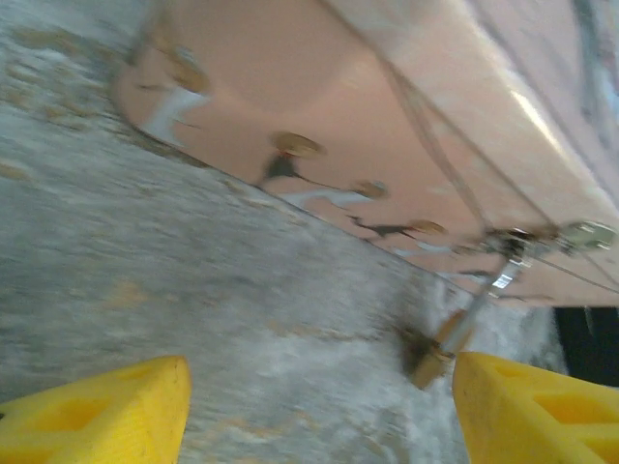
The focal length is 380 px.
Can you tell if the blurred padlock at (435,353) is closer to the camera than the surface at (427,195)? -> no
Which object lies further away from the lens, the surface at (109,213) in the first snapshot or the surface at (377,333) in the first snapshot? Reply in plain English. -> Of the surface at (109,213) in the first snapshot and the surface at (377,333) in the first snapshot, the one farther from the camera is the surface at (377,333) in the first snapshot.
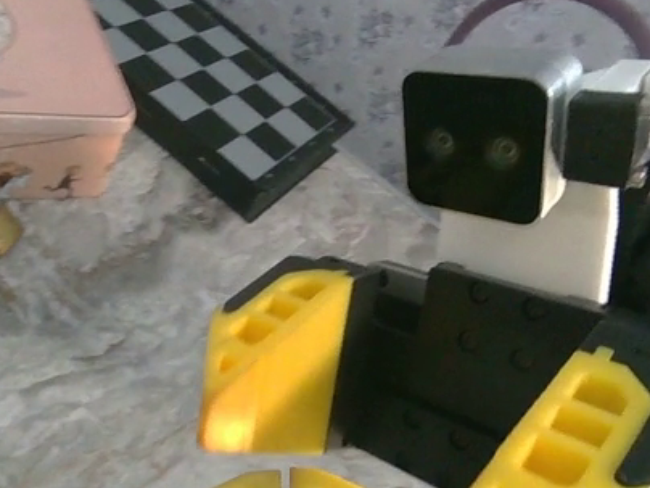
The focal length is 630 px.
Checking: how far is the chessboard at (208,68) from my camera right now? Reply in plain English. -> The camera sees the chessboard at (208,68) at a depth of 0.608 metres.
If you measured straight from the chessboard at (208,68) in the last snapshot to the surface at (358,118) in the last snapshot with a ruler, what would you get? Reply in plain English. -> The vector from the chessboard at (208,68) in the last snapshot to the surface at (358,118) in the last snapshot has a length of 0.225 metres.
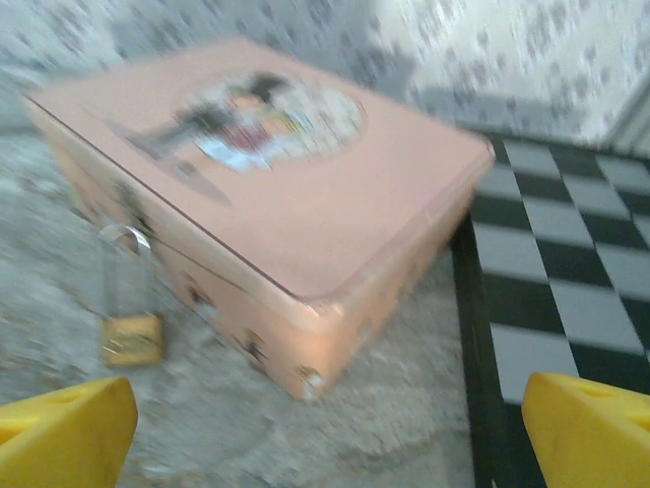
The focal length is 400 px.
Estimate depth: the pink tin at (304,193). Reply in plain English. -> Along the camera's viewing axis, the pink tin at (304,193) is 0.196 metres out.
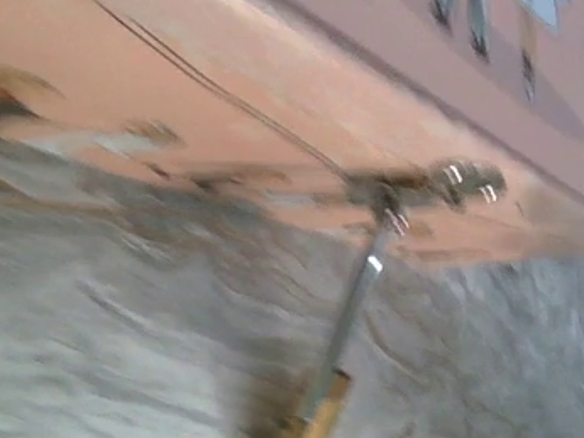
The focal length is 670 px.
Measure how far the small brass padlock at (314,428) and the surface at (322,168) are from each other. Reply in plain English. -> Going straight from the small brass padlock at (314,428) to the surface at (322,168) covers 0.073 metres.
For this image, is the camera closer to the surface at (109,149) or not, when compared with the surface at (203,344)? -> yes
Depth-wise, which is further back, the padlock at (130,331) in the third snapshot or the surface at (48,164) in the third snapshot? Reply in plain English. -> Of the padlock at (130,331) in the third snapshot and the surface at (48,164) in the third snapshot, the camera is farther from the surface at (48,164) in the third snapshot.
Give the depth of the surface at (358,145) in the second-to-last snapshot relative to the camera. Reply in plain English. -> The estimated depth of the surface at (358,145) in the second-to-last snapshot from the camera is 0.231 metres.
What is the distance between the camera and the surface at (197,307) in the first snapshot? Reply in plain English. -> Seen from the camera, the surface at (197,307) in the first snapshot lies at a depth of 0.109 metres.
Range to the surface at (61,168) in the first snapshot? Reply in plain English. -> As far as I can tell, the surface at (61,168) in the first snapshot is 0.091 metres from the camera.
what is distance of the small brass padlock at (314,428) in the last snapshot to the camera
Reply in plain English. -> The distance from the camera to the small brass padlock at (314,428) in the last snapshot is 0.174 metres.
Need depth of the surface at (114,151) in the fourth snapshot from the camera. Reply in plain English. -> Looking through the camera, the surface at (114,151) in the fourth snapshot is about 0.147 metres away.
